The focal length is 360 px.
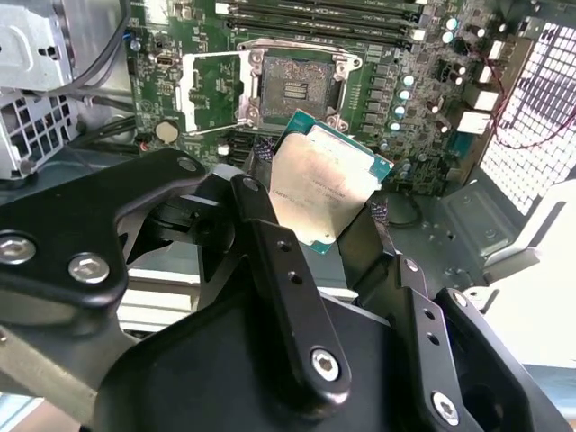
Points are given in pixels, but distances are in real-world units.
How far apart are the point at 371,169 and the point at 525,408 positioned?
90 mm

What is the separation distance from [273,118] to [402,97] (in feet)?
0.37

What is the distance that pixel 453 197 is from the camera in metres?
0.31

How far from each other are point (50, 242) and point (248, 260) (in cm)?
4.1

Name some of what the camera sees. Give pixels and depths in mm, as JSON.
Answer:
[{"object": "flipped-open cpu cover", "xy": [209, 90], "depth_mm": 309}]

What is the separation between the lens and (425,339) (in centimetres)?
8.2

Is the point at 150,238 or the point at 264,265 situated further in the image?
the point at 150,238

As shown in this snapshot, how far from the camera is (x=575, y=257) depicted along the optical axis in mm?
226

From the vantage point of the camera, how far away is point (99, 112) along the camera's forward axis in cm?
34.1

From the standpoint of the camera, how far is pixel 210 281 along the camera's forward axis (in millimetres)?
102

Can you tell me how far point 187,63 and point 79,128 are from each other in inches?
6.37

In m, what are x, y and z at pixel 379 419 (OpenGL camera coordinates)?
(0.017, -0.038, -0.065)

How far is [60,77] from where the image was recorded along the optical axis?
0.23 m

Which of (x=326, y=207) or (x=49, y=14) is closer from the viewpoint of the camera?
(x=326, y=207)

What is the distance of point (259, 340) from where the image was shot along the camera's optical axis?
6.8 cm

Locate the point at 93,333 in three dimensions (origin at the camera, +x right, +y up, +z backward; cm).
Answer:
(-3.4, -2.1, -6.2)

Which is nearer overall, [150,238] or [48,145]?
[150,238]

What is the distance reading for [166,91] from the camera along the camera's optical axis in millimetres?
310
